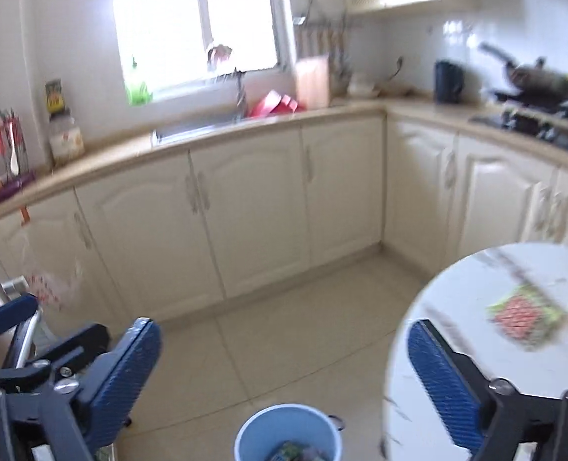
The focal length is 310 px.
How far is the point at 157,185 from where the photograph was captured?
40.27 inches

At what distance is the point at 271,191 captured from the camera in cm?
122.7

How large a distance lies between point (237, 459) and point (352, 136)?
1249 millimetres

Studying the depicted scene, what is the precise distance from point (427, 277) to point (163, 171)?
1240mm

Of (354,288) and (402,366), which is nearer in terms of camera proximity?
(402,366)

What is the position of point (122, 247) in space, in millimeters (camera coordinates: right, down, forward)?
(-612, 63, 1054)

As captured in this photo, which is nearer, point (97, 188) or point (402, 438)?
point (402, 438)

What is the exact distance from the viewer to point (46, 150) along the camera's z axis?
1120mm

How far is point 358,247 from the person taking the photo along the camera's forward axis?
1579mm

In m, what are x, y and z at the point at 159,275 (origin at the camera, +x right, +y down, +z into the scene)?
(-0.507, 0.181, 1.171)

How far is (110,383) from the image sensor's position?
0.234 feet

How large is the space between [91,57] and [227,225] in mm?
1147

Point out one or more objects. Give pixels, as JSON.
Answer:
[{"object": "round white desk", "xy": [530, 387]}]

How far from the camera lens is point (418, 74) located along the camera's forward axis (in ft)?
5.272

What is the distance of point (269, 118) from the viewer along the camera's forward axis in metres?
1.167

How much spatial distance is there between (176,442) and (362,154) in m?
1.379

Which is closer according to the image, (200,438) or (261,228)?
(200,438)

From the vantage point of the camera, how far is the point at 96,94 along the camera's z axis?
1248 mm
